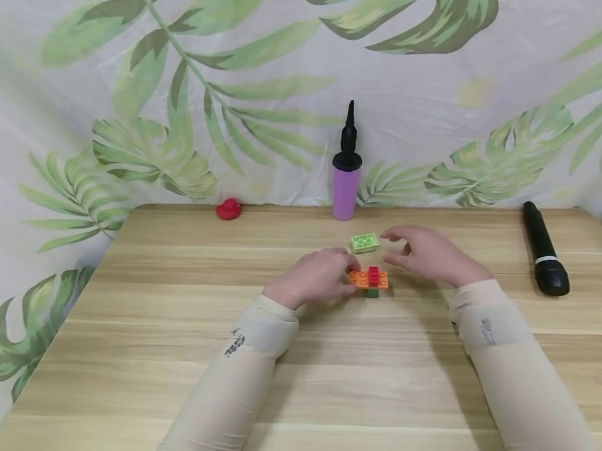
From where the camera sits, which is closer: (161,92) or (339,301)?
(161,92)

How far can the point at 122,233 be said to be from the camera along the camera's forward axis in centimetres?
65.1

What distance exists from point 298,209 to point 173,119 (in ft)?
1.06

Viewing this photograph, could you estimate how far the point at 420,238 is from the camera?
436 millimetres

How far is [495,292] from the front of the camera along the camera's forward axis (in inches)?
14.64

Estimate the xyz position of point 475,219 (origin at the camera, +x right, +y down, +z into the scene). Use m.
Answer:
(0.372, -0.014, 0.627)

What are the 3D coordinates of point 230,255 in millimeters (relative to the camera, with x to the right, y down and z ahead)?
(-132, 62, 584)

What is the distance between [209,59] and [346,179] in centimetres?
29.1

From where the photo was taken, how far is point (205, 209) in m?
0.69

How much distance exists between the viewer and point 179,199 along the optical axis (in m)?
0.69

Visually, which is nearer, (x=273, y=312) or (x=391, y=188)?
(x=273, y=312)

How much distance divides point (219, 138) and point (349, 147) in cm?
20.7

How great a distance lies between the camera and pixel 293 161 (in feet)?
1.87

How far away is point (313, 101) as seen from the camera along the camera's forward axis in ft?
1.50

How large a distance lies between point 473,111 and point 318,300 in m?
0.37

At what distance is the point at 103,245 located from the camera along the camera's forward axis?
0.64 metres

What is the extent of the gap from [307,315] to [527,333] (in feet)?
1.02

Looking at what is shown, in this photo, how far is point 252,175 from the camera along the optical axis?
0.59 metres

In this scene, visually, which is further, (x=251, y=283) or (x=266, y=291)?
(x=251, y=283)

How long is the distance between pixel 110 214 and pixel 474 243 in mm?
756

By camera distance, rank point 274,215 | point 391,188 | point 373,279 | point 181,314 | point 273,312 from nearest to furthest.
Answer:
point 273,312, point 373,279, point 181,314, point 391,188, point 274,215

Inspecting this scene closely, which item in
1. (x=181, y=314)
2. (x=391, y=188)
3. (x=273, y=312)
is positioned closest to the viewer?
(x=273, y=312)

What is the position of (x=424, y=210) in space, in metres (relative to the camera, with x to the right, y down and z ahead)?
(0.271, -0.038, 0.653)
